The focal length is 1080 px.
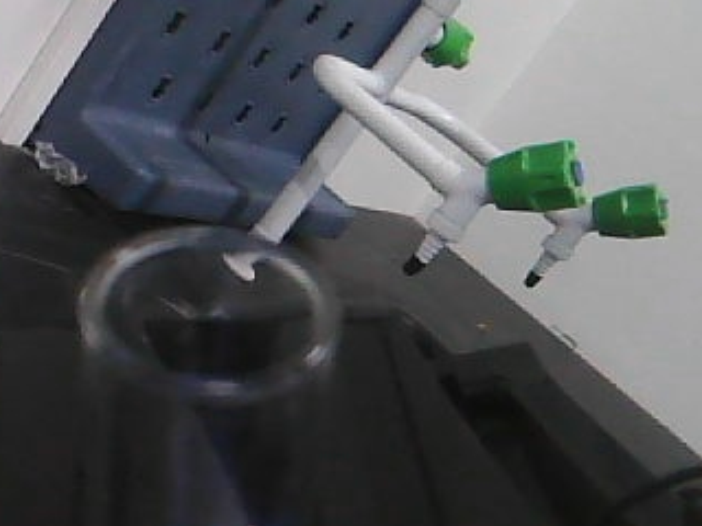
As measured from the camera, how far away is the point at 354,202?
1.414 m

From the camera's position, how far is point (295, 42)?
0.961 m

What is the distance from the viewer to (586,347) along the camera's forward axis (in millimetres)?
1439

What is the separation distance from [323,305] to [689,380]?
1357mm

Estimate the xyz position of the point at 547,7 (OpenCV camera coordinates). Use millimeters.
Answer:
(250, -328, 1405)

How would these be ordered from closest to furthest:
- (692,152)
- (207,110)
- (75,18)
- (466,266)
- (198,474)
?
(198,474) → (75,18) → (207,110) → (692,152) → (466,266)

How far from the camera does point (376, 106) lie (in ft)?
2.377

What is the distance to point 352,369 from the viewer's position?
0.332 ft

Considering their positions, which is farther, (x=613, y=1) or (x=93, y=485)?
(x=613, y=1)

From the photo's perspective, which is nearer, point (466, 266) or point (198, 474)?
point (198, 474)

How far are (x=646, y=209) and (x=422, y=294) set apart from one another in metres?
0.411

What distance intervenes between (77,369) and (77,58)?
0.723 m

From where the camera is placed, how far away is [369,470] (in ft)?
0.291

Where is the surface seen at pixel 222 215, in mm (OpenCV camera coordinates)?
(-105, -38, 891)

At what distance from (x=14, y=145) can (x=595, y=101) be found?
863mm

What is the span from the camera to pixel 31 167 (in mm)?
774

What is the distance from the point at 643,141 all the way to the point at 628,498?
114.8cm

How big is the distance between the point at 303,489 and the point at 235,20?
32.45 inches

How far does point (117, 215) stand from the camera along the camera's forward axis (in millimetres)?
799

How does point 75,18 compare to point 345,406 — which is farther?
point 75,18

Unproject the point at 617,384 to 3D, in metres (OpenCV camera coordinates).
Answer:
(0.318, 0.143, 1.412)

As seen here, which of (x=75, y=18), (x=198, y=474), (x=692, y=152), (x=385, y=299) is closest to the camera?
(x=198, y=474)

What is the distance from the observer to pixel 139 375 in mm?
80
